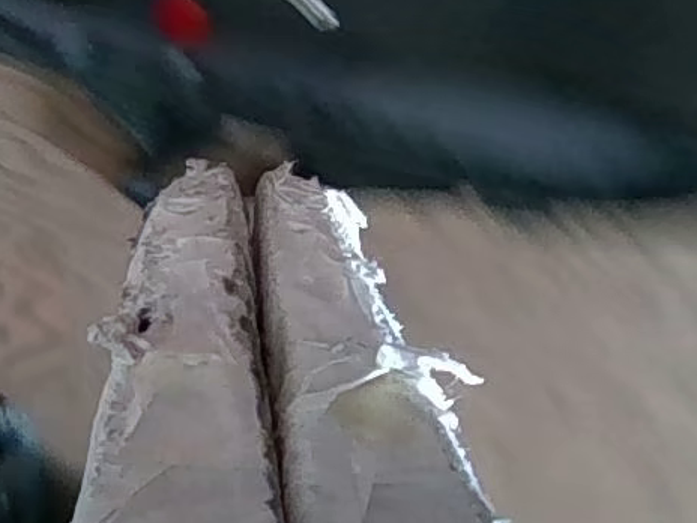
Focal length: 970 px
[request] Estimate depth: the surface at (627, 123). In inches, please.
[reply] 11.4 in
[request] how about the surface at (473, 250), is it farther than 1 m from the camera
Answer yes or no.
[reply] no
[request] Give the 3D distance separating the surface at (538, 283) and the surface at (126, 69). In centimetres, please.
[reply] 26.2 cm
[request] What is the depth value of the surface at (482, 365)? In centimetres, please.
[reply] 52.4 cm
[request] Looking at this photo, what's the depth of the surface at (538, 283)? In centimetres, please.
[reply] 49.1 cm
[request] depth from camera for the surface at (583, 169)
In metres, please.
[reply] 0.287 m
